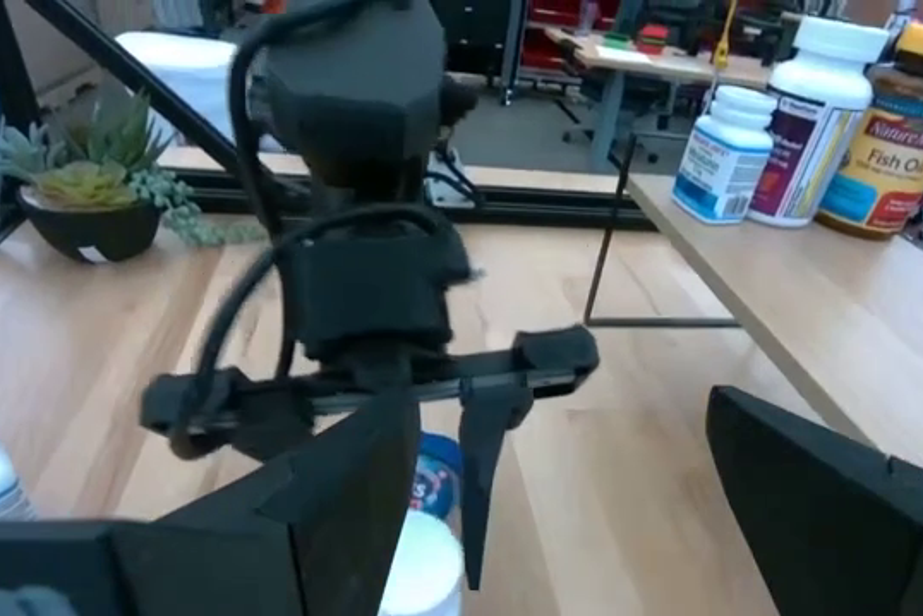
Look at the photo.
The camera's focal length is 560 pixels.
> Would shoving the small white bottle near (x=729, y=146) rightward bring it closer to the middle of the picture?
no
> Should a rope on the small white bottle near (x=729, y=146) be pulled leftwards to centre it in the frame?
yes
